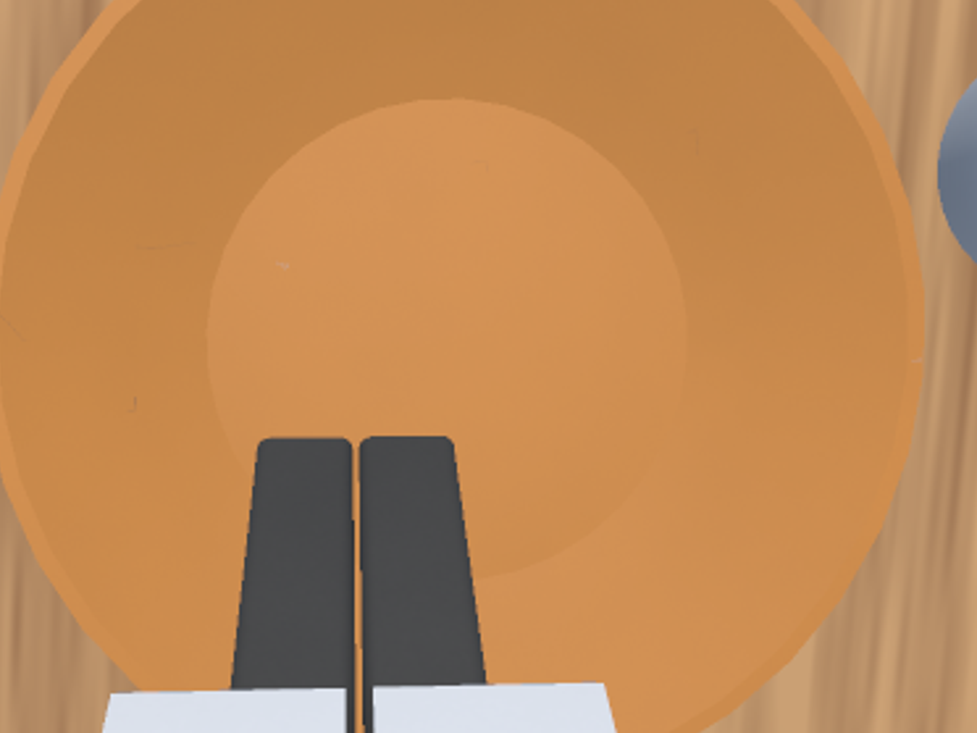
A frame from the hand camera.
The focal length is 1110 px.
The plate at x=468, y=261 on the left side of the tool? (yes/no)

No.

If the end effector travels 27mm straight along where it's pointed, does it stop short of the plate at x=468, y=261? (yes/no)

Yes.

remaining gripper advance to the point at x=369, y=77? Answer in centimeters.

Approximately 7.7cm.

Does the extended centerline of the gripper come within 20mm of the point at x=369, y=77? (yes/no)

No.

